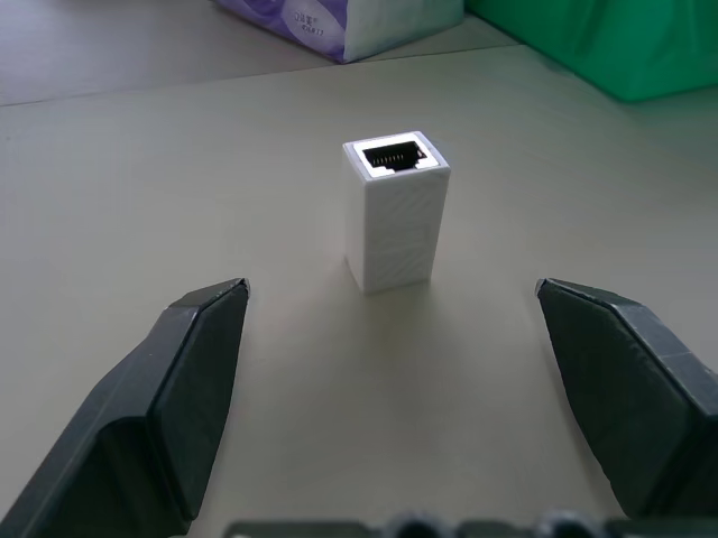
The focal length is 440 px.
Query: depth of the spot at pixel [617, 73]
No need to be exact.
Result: I'd say 18 cm.
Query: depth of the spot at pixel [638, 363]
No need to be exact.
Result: I'd say 7 cm.
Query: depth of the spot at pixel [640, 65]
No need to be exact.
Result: I'd say 17 cm.
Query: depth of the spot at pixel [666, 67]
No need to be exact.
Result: I'd say 17 cm.
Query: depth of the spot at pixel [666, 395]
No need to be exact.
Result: I'd say 6 cm.
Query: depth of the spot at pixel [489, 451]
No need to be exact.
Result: I'd say 9 cm.
